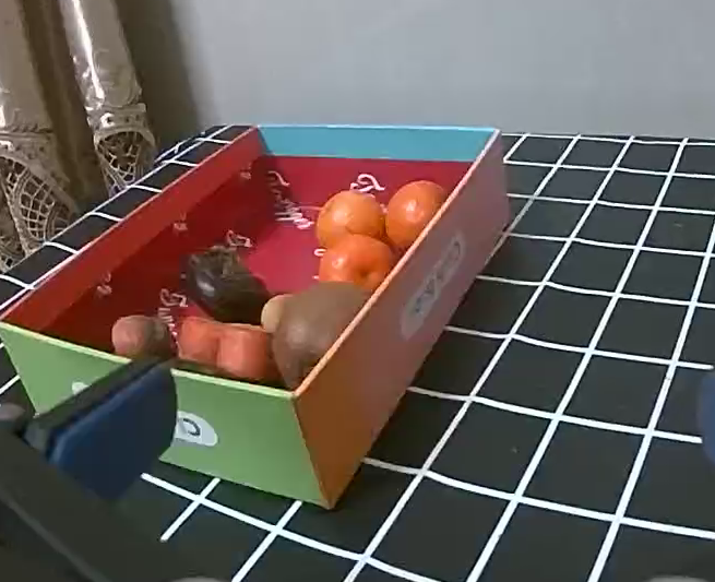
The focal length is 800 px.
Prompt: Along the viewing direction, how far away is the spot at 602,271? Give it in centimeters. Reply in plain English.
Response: The distance between the lens and the spot at 602,271 is 41.1 cm.

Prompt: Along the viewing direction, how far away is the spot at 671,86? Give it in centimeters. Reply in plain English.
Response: The distance between the lens and the spot at 671,86 is 54.7 cm.

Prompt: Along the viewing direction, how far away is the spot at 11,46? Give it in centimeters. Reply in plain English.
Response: The distance between the lens and the spot at 11,46 is 68.4 cm.

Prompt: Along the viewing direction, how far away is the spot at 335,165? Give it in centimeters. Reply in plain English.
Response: The distance between the lens and the spot at 335,165 is 50.9 cm.

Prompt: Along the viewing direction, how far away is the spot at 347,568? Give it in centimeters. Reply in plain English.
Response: The distance between the lens and the spot at 347,568 is 28.1 cm.

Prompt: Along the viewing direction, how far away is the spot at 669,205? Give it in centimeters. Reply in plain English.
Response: The distance between the lens and the spot at 669,205 is 45.3 cm.

